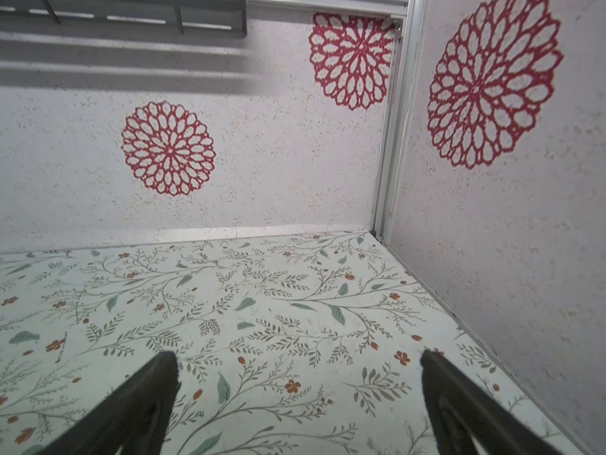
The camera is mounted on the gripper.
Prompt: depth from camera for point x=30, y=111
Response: 431 mm

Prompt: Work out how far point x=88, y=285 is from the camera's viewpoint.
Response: 388 mm

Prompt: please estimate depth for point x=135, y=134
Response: 476 mm

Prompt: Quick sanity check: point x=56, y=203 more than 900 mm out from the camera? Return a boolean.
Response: false

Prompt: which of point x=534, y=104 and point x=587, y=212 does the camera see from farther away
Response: point x=534, y=104

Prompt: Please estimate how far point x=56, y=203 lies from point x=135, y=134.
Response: 205 mm

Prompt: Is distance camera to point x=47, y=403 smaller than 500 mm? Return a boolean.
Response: true

